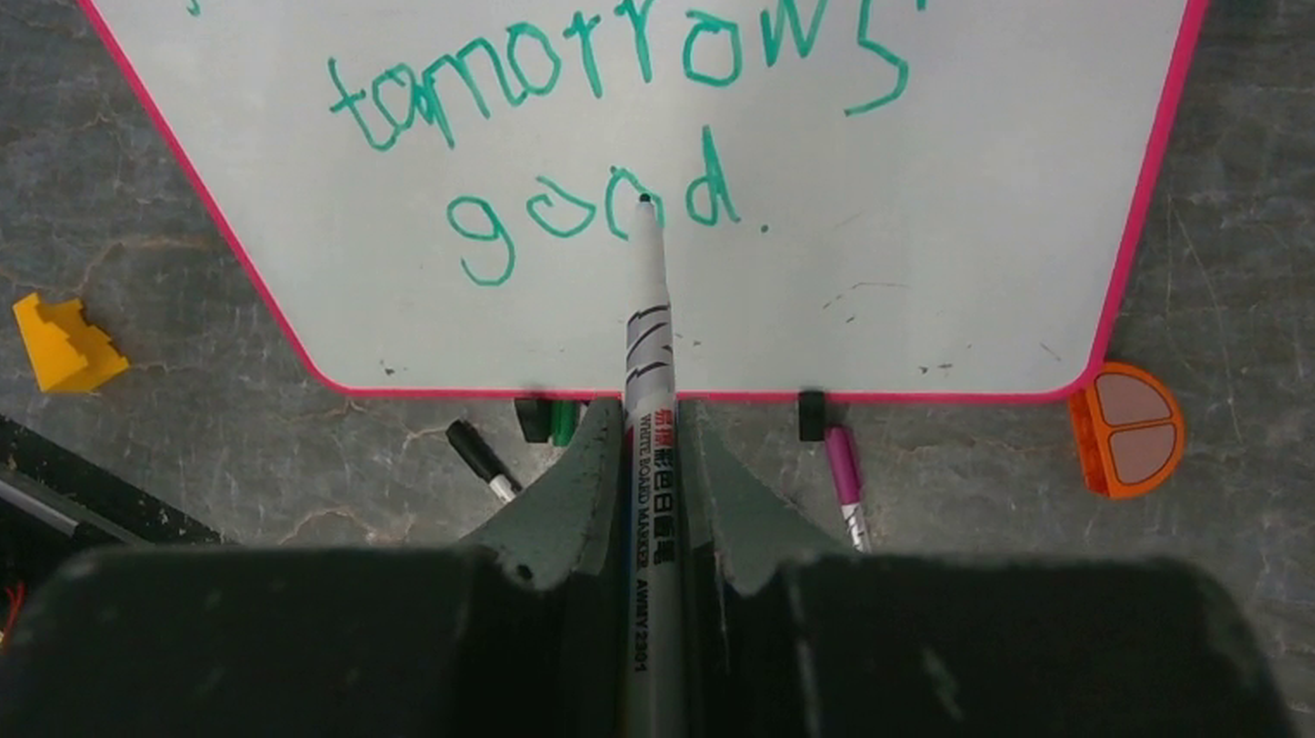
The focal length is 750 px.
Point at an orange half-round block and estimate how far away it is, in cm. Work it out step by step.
Position in the image: (1126, 411)
Edge pixels: (1113, 363), (1145, 492)
Span in the image = sqrt((1145 - 1113)**2 + (492 - 363)**2) = 133 px
Real span ~ 6.1 cm
Distance = focal length * real span / span in the image = 750 * 6.1 / 133 = 34.4 cm
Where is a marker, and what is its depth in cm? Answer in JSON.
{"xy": [841, 444], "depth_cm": 39.3}
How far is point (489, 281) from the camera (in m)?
0.367
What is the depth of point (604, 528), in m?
0.087
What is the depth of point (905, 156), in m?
0.287
